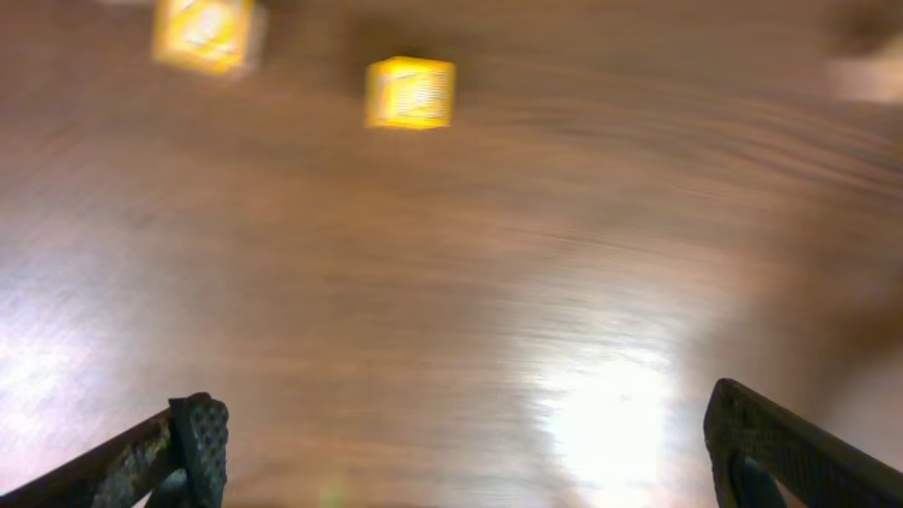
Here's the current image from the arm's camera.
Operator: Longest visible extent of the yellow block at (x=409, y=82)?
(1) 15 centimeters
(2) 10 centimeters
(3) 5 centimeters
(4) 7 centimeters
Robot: (3) 5 centimeters
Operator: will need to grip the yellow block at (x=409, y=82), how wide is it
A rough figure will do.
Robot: 3 centimeters.
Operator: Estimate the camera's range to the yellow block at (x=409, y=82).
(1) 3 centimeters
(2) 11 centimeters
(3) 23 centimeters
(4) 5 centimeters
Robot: (3) 23 centimeters
